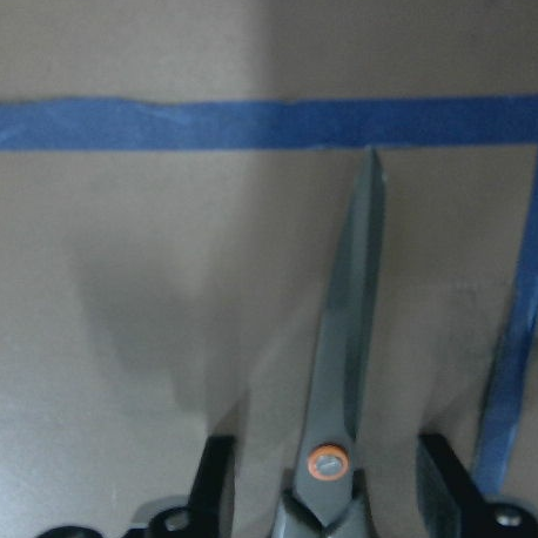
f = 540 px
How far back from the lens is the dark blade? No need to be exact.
That's 140 mm.
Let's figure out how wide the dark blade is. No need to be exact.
Just about 12 mm.
